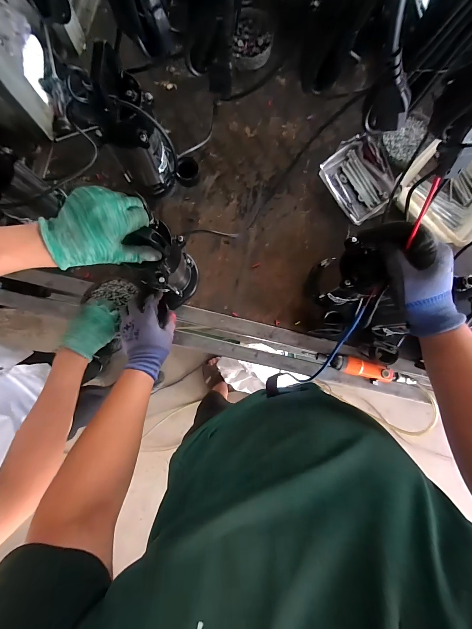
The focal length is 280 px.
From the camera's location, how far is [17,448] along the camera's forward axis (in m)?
0.440

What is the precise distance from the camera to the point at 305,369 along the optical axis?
0.690 metres

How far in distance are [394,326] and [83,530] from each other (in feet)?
1.963

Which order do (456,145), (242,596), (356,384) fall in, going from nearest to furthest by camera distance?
(242,596) < (456,145) < (356,384)

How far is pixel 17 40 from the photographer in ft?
1.862

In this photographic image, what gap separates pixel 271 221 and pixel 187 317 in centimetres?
32.4

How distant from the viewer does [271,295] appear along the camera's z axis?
0.686 meters

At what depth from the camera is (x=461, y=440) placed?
13.57 inches

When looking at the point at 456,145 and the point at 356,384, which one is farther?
the point at 356,384

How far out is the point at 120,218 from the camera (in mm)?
338

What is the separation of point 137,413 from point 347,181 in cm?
71.2

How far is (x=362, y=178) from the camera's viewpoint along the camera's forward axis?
0.710 metres

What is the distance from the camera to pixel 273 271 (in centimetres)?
68.6

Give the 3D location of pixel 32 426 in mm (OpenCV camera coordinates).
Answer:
(-333, 184, 460)

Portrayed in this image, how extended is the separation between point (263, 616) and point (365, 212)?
0.755 m

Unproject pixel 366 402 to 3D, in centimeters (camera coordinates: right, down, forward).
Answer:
(71.2, 48.3, 153.7)

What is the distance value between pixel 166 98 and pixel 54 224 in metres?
0.584

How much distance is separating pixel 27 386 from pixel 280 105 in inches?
35.69

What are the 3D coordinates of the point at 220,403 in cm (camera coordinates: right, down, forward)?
(-4.5, 25.7, 80.6)

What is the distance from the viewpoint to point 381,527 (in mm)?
226

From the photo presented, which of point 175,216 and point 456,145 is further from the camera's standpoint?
point 175,216

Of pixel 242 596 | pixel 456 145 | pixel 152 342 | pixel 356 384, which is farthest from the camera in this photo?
pixel 356 384

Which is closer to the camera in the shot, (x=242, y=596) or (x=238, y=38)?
(x=242, y=596)
